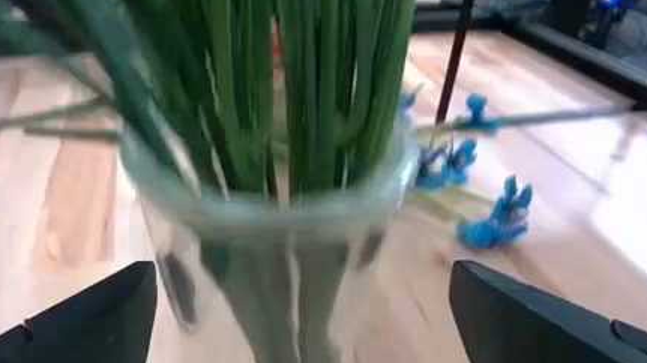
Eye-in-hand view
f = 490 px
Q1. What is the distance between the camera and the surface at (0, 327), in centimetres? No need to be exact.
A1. That's 20 centimetres.

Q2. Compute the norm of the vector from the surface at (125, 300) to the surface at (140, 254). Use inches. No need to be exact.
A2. Looks like 7 inches.

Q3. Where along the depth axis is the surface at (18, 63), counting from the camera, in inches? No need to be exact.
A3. The surface at (18, 63) sits about 18 inches away.

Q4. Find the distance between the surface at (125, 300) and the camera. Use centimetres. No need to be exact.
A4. Depth: 8 centimetres.

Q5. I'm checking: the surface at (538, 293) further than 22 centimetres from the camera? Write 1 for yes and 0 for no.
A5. 0

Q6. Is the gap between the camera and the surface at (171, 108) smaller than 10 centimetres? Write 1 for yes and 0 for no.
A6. 1

